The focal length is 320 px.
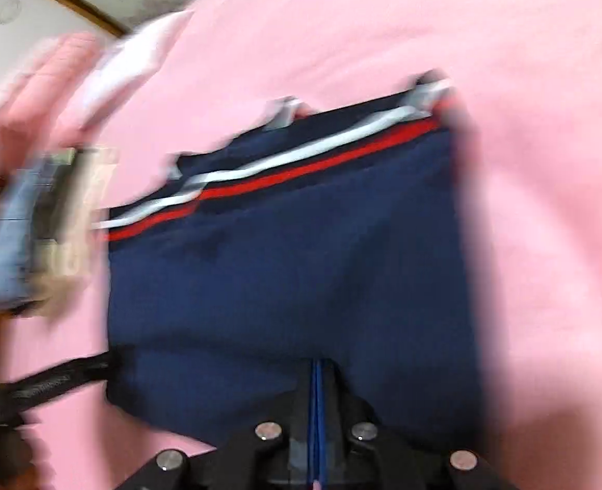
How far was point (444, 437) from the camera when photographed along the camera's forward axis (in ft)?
0.305

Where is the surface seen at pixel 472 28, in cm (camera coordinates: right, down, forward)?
(11.1, -15.2, 15.6)

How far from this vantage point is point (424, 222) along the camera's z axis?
0.419 feet

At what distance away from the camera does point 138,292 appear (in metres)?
0.224

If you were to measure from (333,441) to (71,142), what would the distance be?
1.209 metres

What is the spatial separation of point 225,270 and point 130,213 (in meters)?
0.148

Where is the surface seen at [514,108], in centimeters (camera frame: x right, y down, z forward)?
(10.6, -7.4, 12.5)

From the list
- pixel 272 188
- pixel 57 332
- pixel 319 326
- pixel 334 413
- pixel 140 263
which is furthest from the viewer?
pixel 57 332

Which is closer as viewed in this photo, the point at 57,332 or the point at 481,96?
the point at 481,96

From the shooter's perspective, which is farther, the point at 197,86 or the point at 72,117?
the point at 72,117

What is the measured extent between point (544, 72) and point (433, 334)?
0.512ft

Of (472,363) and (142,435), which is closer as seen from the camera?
(472,363)

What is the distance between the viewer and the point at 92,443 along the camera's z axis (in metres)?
0.256

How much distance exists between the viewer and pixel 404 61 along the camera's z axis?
179 mm

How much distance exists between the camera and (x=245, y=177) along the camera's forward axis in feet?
0.622

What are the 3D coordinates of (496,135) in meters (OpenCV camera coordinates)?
(0.094, -0.057, 0.128)

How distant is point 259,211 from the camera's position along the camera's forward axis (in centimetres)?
17.3

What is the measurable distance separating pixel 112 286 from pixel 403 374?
0.255 m

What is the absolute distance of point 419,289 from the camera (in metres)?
0.119

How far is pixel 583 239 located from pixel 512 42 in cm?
13.3

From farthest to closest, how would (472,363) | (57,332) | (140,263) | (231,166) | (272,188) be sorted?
1. (57,332)
2. (140,263)
3. (231,166)
4. (272,188)
5. (472,363)

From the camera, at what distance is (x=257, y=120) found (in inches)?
9.71

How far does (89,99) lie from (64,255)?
2.292 feet
